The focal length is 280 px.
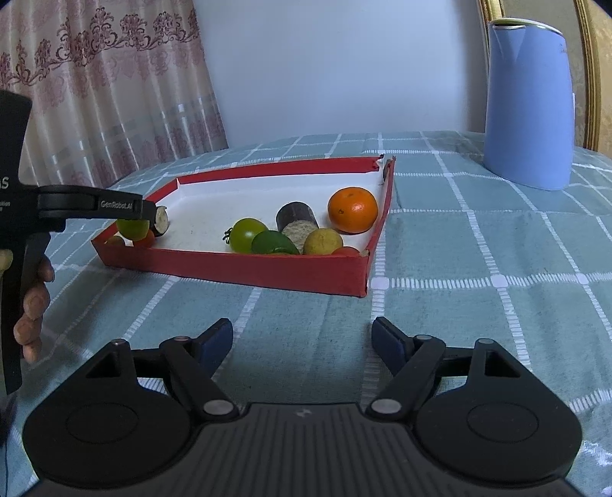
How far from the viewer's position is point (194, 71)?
113.3cm

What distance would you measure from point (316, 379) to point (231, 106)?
53.90 inches

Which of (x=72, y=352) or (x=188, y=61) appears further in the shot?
(x=188, y=61)

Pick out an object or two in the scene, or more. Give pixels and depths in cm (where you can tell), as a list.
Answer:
- red tray [268,268]: 19.3 cm
- blue jug [530,103]

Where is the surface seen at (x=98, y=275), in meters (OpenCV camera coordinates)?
(-0.240, 0.025, 0.275)

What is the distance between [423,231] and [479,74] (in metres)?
0.869

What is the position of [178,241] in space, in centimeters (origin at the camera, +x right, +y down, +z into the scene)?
(-13.8, -1.4, 29.9)

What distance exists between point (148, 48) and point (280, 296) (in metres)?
1.387

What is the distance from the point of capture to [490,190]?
0.281 metres

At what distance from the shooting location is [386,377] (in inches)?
5.32

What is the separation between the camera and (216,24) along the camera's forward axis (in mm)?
968

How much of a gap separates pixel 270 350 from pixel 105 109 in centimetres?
118.4

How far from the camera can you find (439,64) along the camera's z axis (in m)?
0.730

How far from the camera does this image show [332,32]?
32.35 inches

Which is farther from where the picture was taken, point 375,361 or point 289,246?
point 289,246

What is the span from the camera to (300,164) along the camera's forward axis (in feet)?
1.132

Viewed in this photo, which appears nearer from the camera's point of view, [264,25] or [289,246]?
[289,246]

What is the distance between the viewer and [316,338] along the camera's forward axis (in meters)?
0.167
